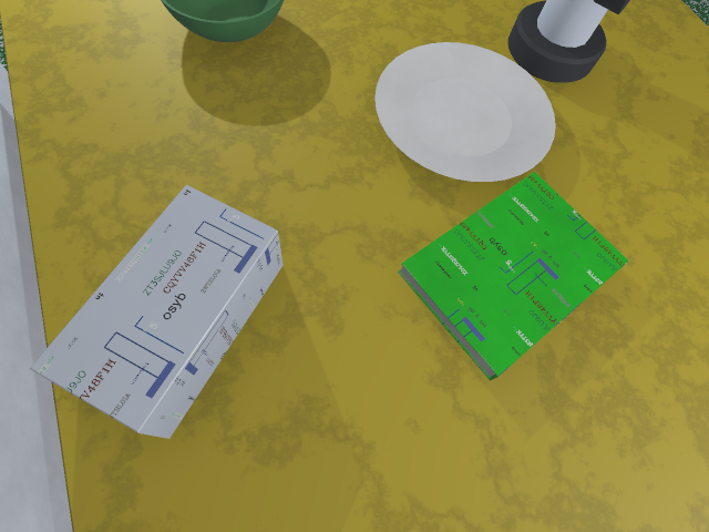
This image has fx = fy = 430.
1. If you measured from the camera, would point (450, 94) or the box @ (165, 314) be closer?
The box @ (165, 314)
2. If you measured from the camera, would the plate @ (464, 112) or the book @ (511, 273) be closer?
The book
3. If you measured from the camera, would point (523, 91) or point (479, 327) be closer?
Point (479, 327)
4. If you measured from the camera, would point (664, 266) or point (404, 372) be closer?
Point (404, 372)
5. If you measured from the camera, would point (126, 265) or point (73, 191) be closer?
Point (126, 265)
